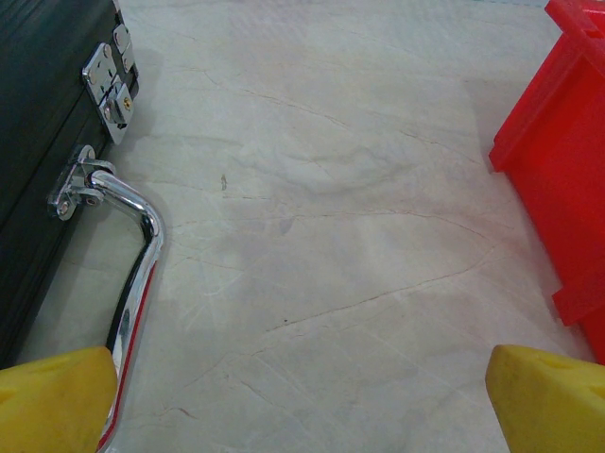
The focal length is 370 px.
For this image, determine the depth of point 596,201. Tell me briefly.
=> From where the picture was taken, point 596,201 is about 14.9 cm away.
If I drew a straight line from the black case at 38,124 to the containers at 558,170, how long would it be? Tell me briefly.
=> The estimated distance from the containers at 558,170 to the black case at 38,124 is 21.5 cm.
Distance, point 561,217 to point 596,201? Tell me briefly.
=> distance from point 561,217 to point 596,201 is roughly 2.0 cm
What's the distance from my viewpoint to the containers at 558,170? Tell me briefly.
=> Along the camera's viewing axis, the containers at 558,170 is 17.1 cm out.
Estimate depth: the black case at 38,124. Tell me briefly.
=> The camera is separated from the black case at 38,124 by 12.4 cm.
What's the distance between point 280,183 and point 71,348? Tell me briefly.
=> Point 71,348 lies at a distance from point 280,183 of about 11.6 cm.
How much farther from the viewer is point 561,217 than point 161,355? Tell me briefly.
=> From the viewpoint, point 561,217 is farther than point 161,355 by approximately 3.1 cm.
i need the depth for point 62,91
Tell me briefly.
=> Relative to the camera, point 62,91 sits at a depth of 13.6 cm.
